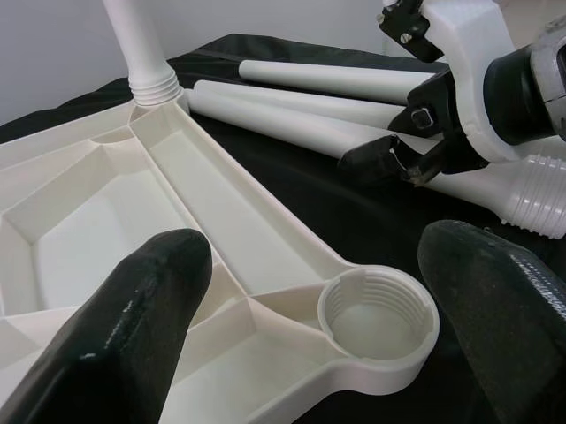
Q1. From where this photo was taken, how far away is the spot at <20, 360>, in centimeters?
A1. Around 19.7 cm.

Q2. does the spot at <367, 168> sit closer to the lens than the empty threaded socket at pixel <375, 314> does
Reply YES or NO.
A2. NO.

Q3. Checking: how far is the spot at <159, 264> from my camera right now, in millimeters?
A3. Around 72 mm.

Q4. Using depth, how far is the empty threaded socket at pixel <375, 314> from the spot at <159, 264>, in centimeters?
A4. Around 14.5 cm.

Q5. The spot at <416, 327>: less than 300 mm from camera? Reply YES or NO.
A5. YES.

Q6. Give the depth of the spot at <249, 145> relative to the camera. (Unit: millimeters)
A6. Around 351 mm.

